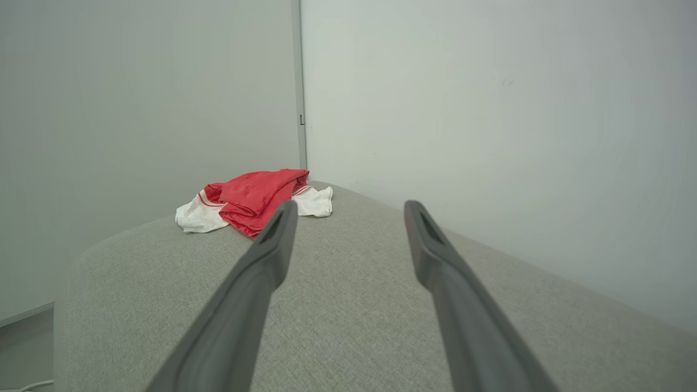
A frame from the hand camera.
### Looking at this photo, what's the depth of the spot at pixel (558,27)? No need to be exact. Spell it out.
Forty-two centimetres.

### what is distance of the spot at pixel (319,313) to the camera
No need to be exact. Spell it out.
Twenty-eight centimetres.

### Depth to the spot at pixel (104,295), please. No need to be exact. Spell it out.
Thirty-one centimetres.

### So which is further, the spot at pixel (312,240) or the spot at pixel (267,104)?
The spot at pixel (267,104).

